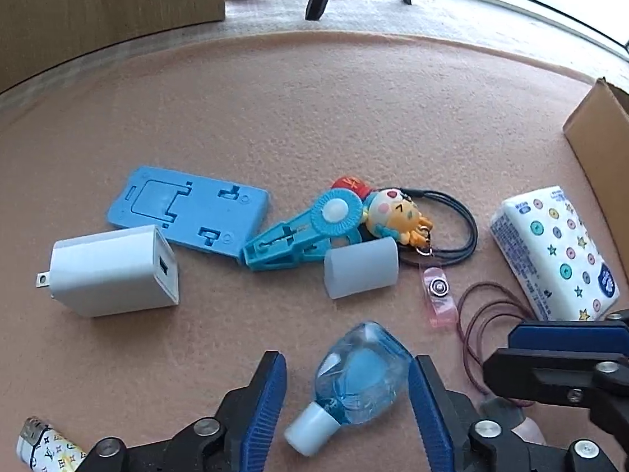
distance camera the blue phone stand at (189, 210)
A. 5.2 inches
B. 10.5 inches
A
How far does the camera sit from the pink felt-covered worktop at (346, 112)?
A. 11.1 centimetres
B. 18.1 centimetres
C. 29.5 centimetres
B
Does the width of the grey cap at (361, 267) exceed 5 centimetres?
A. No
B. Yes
A
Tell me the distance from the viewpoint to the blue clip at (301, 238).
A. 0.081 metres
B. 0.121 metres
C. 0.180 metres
B
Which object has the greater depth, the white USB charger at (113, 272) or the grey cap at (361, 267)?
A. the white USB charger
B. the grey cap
B
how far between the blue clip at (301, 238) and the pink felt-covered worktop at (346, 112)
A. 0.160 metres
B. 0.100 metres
B
